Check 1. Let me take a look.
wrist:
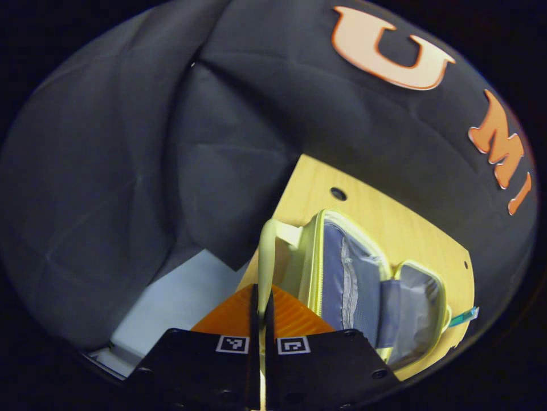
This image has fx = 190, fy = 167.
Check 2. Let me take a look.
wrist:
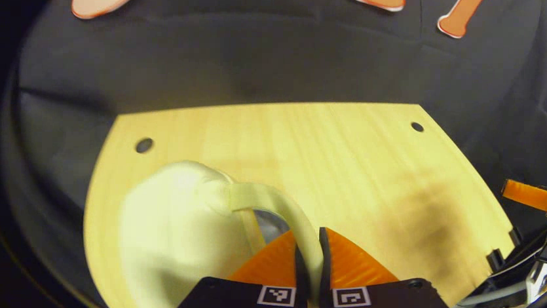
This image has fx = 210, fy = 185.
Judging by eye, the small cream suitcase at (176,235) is 179 millimetres from the camera.
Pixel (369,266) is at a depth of 81 millimetres.
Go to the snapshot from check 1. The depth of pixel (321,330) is 67 millimetres.
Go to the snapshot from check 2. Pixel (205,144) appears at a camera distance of 402 millimetres.
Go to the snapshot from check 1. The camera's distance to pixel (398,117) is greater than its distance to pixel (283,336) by 279 millimetres.
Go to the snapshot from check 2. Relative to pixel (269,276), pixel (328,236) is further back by 37 millimetres.
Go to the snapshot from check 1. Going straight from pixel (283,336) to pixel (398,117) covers 545 millimetres.
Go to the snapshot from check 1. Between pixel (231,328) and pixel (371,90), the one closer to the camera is pixel (231,328).
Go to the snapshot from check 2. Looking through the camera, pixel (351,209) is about 287 millimetres away.
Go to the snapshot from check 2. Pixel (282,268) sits 87 millimetres from the camera.
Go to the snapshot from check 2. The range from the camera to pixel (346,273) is 79 millimetres.
